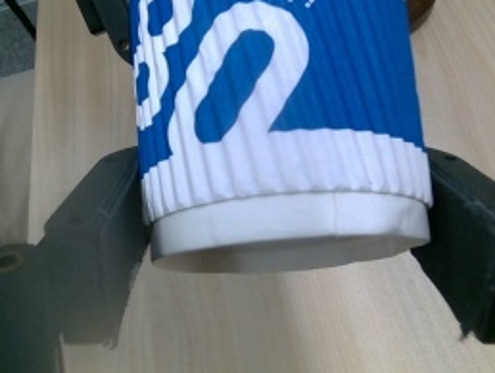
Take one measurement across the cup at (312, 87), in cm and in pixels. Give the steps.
Real size: about 5.0 cm
Endpoints: (136, 99), (414, 81)
Size in pixels = sqrt((414 - 136)^2 + (99 - 81)^2) = 279 px
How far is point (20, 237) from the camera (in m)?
0.360
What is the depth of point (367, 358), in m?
0.191
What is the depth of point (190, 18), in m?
0.069
